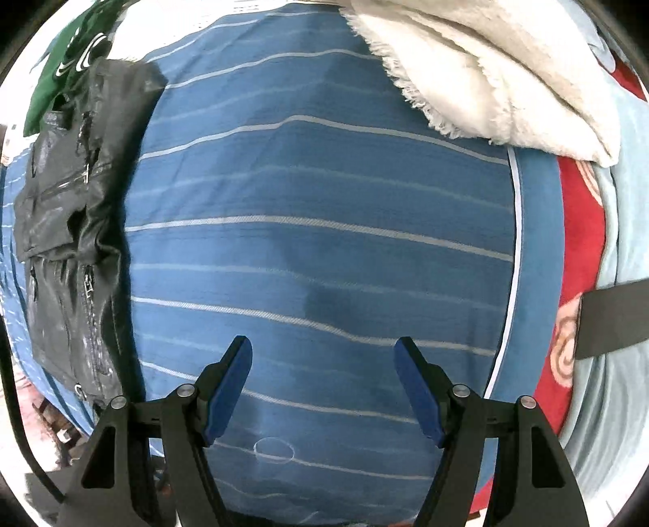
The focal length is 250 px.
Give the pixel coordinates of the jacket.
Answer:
(69, 227)

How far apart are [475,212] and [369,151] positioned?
8.8 centimetres

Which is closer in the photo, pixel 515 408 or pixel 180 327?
pixel 515 408

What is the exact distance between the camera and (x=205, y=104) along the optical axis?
0.172 meters

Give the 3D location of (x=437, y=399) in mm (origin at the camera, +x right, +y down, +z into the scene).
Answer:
(36, 37, 64)

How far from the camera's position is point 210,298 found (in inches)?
7.14

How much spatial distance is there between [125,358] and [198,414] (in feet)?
0.686

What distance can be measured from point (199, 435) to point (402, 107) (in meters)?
0.221

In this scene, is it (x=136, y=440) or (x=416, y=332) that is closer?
(x=136, y=440)

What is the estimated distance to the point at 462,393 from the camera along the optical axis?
0.211ft

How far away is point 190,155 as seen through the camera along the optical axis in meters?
0.177

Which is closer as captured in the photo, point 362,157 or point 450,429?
point 450,429

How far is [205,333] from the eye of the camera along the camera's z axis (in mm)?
184

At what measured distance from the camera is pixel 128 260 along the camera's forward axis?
0.632 feet

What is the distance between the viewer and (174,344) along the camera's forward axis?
0.625 feet

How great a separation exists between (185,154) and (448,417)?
0.812ft

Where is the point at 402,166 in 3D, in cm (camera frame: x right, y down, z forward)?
(5.7, -7.7, 15.6)

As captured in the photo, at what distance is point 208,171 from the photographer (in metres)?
0.176
